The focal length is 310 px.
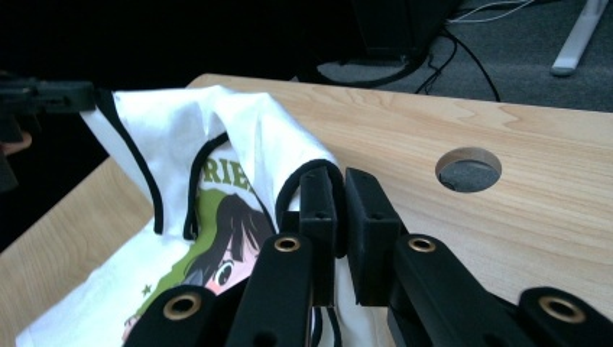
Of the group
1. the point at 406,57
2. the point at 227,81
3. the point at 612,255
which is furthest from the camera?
the point at 406,57

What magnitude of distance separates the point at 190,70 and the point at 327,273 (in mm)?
1157

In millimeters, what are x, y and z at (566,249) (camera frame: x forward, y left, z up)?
(198, -166, -48)

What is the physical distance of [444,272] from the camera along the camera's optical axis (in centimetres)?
6.2

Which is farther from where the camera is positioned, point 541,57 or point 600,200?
point 541,57

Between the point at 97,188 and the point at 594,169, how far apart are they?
605 millimetres

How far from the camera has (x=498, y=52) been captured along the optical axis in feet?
4.559

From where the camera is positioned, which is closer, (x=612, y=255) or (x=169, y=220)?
(x=612, y=255)

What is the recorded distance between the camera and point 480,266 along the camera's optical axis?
0.210 m

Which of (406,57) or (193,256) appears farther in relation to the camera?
(406,57)

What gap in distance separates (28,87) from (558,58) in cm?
154.5

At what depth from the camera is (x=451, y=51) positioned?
60.11 inches

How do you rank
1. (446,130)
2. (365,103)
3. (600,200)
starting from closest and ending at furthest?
1. (600,200)
2. (446,130)
3. (365,103)

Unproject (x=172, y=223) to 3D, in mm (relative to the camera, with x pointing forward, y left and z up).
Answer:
(316, 134, -50)

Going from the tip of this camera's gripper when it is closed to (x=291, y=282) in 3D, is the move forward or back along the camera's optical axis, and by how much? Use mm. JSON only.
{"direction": "back", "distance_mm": 53}

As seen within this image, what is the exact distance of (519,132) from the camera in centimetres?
26.5

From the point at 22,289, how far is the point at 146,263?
211 mm

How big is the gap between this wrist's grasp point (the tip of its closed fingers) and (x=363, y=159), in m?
0.211

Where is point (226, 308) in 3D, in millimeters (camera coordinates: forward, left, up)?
(63, 16, -27)

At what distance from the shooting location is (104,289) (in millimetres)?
335

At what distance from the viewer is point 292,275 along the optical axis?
61mm

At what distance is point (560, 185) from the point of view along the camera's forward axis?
224 millimetres

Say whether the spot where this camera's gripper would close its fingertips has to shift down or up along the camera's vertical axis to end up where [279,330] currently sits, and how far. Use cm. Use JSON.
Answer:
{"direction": "down", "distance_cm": 1.6}

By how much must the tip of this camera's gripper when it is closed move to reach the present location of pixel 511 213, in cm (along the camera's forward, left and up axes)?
(11.3, -14.0, -2.0)

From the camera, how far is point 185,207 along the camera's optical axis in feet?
0.979

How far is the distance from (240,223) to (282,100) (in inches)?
8.79

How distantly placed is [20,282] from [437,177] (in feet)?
1.737
